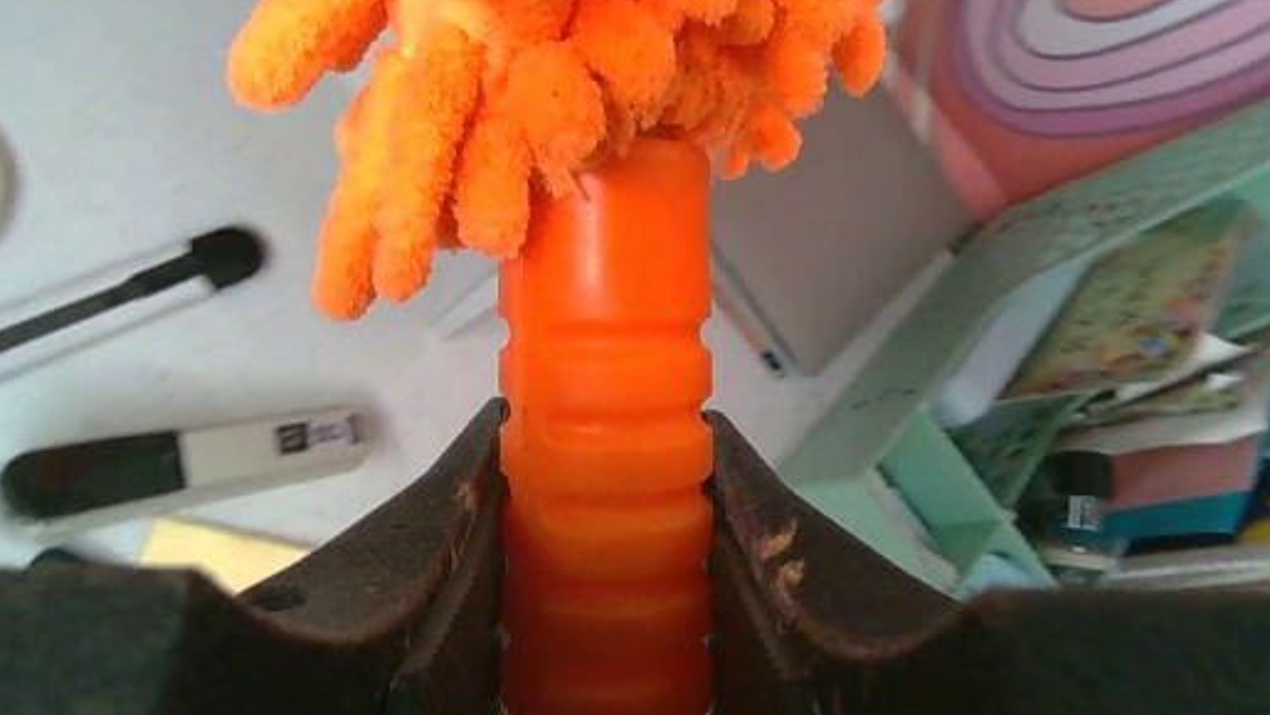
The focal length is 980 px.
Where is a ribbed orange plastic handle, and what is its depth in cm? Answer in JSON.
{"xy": [607, 373], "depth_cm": 10.3}
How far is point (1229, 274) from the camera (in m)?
0.530
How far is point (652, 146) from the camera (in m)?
0.102
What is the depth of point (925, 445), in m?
0.526
